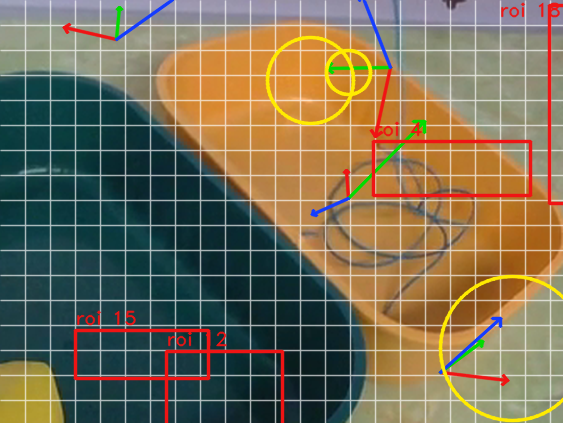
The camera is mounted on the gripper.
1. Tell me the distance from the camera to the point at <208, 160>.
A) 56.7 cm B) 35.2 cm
B) 35.2 cm
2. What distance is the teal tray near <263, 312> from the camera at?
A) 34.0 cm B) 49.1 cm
A) 34.0 cm
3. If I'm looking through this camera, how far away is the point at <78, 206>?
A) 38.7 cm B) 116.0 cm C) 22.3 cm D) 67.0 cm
A) 38.7 cm
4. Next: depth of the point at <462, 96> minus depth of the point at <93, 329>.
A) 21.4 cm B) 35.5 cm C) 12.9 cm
A) 21.4 cm
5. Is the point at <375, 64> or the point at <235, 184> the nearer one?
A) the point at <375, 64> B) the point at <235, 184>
B) the point at <235, 184>
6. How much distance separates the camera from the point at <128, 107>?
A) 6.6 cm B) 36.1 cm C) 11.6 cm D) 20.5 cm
B) 36.1 cm
